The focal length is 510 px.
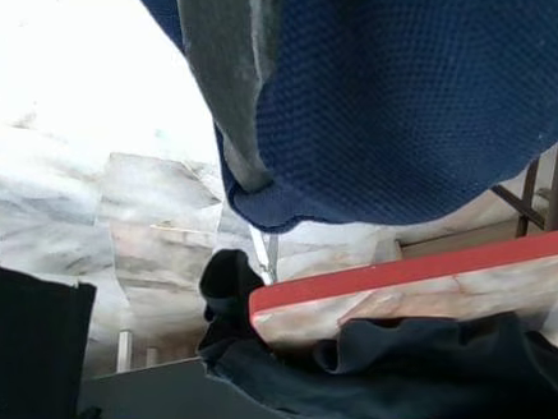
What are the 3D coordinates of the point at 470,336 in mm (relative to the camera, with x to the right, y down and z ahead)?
(138, 92, 356)

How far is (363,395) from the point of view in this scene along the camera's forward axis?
1.156ft

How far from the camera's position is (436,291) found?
1.043 feet

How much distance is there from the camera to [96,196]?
1.403 metres

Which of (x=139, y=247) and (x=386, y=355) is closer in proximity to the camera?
(x=386, y=355)

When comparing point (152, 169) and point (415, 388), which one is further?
point (152, 169)

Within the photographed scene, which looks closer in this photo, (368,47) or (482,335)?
(368,47)

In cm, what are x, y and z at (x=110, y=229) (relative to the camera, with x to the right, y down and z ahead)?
(-50.3, 6.1, 153.1)

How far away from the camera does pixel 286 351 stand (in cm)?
38.0

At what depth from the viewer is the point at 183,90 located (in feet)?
3.719

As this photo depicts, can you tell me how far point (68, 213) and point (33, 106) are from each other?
1.320 feet

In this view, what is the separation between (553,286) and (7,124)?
1.179 metres

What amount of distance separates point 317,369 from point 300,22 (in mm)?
340

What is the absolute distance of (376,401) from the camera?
353mm

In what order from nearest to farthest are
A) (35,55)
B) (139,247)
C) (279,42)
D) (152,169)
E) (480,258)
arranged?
(279,42)
(480,258)
(35,55)
(152,169)
(139,247)

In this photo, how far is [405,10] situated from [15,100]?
1195mm

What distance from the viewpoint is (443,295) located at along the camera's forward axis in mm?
322

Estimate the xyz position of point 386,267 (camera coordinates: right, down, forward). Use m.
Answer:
(0.066, 0.036, 0.310)

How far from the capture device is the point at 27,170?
129.1 centimetres

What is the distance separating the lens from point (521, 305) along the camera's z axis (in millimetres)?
347

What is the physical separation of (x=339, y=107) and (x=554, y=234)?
0.262 metres

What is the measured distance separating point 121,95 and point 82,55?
0.386 ft

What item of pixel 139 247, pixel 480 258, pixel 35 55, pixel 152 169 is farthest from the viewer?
pixel 139 247
